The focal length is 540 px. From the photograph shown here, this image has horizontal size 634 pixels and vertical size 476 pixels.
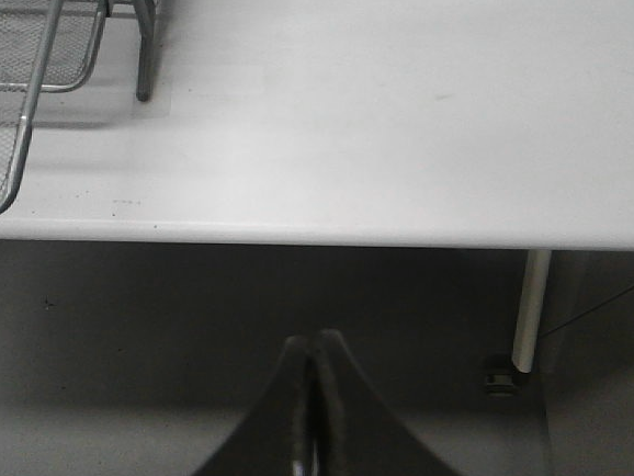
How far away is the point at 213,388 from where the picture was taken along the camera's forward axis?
106.8 cm

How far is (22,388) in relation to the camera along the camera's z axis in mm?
1057

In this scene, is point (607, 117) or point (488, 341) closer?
point (607, 117)

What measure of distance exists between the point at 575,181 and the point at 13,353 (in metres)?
1.077

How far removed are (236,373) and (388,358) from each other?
307 mm

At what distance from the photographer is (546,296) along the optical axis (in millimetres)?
945

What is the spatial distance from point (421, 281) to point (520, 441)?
35.3 centimetres

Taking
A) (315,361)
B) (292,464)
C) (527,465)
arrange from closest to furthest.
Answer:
(292,464)
(315,361)
(527,465)

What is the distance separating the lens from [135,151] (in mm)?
414

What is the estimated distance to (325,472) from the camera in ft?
0.302

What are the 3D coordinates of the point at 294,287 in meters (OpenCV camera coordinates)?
(-0.048, 0.106, 1.144)

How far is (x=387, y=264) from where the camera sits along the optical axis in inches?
46.08

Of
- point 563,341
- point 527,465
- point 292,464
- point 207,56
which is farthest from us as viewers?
point 527,465

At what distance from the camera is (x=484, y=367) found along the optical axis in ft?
3.592

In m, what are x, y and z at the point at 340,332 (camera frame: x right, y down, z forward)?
(0.048, 0.193, 1.105)

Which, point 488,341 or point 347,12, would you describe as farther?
point 488,341

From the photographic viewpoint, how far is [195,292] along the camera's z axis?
1134 mm

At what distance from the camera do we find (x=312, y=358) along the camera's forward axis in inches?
3.92

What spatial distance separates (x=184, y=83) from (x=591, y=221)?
1.092ft

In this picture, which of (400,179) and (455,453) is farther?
(455,453)

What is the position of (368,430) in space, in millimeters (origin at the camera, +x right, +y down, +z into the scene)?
(7, 27, 76)

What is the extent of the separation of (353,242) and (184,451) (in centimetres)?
79.0

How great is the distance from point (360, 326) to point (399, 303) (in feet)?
0.322
